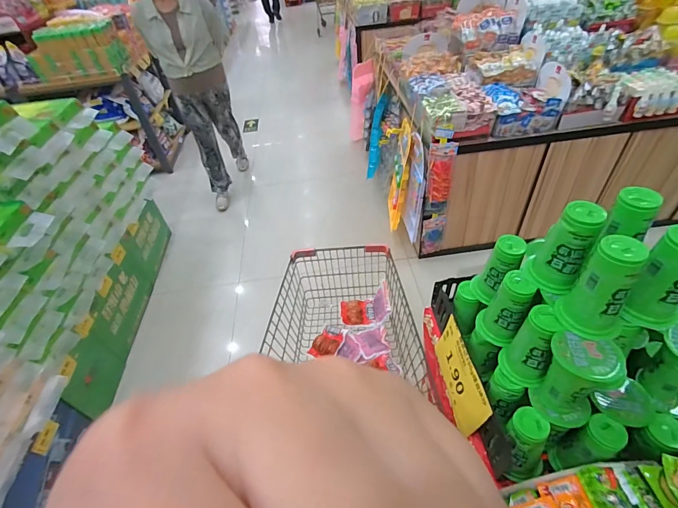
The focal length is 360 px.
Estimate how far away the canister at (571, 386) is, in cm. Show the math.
Edges: (600, 339), (559, 429)
Real size ≈ 15.0 cm
Apparent size = √((600 - 559)² + (429 - 339)²) = 99 px
Depth = focal length · real size / apparent size = 360 · 15.0 / 99 = 54.5 cm
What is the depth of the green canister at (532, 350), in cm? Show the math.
Edges: (551, 308), (504, 372)
Real size ≈ 13.2 cm
Apparent size = √((551 - 504)² + (372 - 308)²) = 79 px
Depth = focal length · real size / apparent size = 360 · 13.2 / 79 = 60.2 cm
